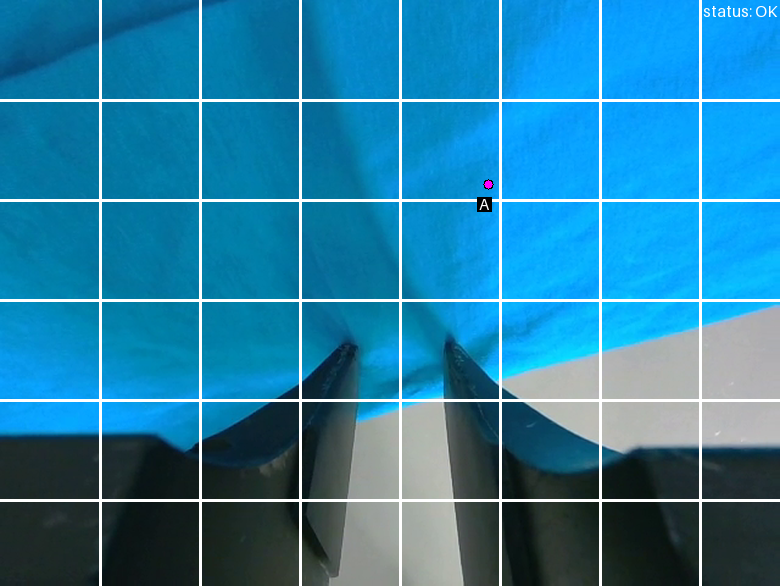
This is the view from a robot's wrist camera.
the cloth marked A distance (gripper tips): 6 cm
